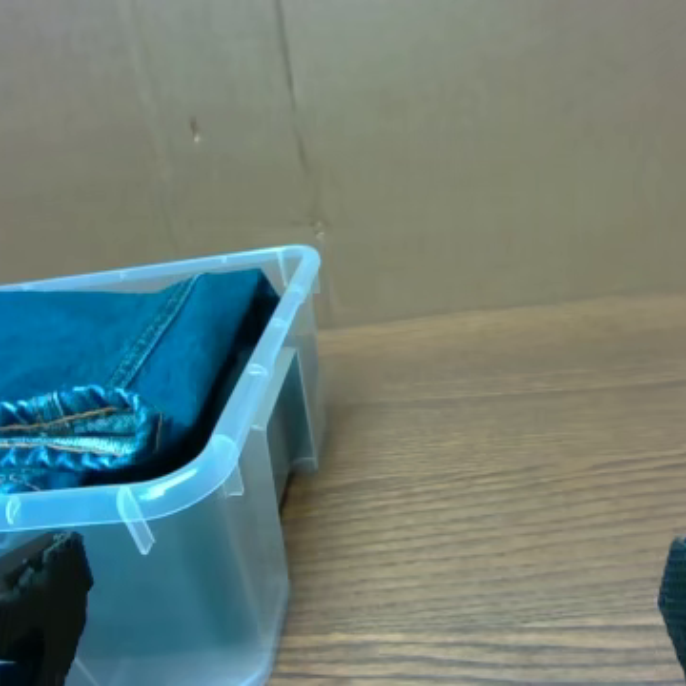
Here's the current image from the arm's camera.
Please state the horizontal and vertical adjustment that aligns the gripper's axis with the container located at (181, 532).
The gripper should go 7 centimeters to the left and 8 centimeters down.
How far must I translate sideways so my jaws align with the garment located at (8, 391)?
17 centimeters to the left.
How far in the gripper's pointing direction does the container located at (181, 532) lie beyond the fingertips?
10 centimeters from the fingertips.
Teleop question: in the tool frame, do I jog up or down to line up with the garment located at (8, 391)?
For pointing at the garment located at (8, 391), the required vertical shift in the tool frame is down.
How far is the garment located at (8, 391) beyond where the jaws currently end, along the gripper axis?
18 centimeters or so.
